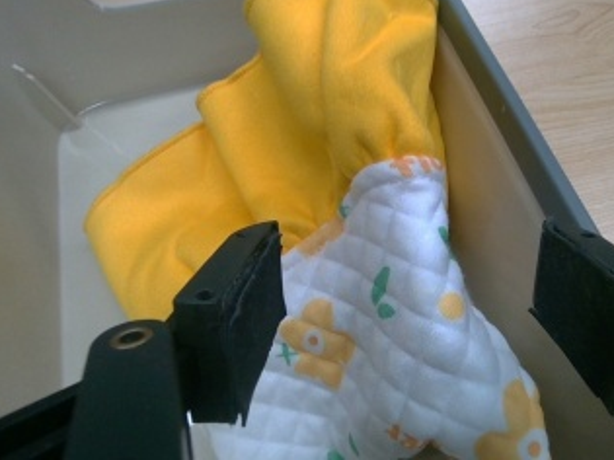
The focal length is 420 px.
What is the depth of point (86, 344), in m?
0.18
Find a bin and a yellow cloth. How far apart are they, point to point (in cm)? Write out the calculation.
Bin: at (80, 75), depth ≈ 20.9 cm
Yellow cloth: at (320, 112), depth ≈ 12.9 cm
Gap in the image plane ≈ 13.5 cm
Depth gap = 20.9 - 12.9 = 8.0 cm
Straight-line distance = √(gap in the image plane² + depth gap²) = √(13.5² + 8.0²) = 15.7 cm
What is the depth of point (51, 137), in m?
0.21
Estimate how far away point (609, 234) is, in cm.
20.9
